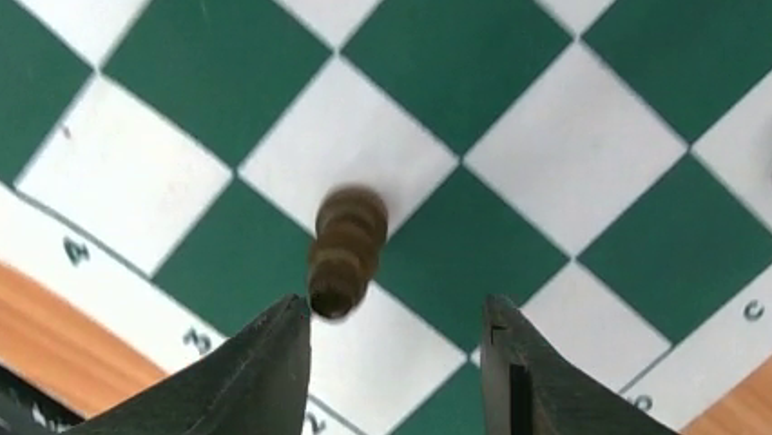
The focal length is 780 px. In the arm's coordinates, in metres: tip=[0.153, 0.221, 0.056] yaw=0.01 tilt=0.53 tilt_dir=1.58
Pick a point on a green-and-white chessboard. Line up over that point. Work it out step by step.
Green-and-white chessboard: at (145, 8)
Going straight down, the gripper lands at: (399, 244)
Error right in the picture ≈ -0.053 m
Error up in the picture ≈ 0.055 m
Picture right, in the arm's axes = (cos(yaw), sin(yaw)) = (cos(0.01), sin(0.01)) = (1.000, 0.010)
Picture up, in the arm's axes = (-sin(yaw), cos(yaw)) = (-0.010, 1.000)
Move = error right × picture right + error up × picture up = -0.053 × (1.000, 0.010) + 0.055 × (-0.010, 1.000) = (-0.054, 0.054) m
Goal = tip + move = (0.153, 0.221) + (-0.054, 0.054) = (0.099, 0.275) m
Distance to move = √((-0.054)² + 0.054²) = 0.076 m
Lined up already (within 0.02 m)? 0.076 ≥ 0.02, so no
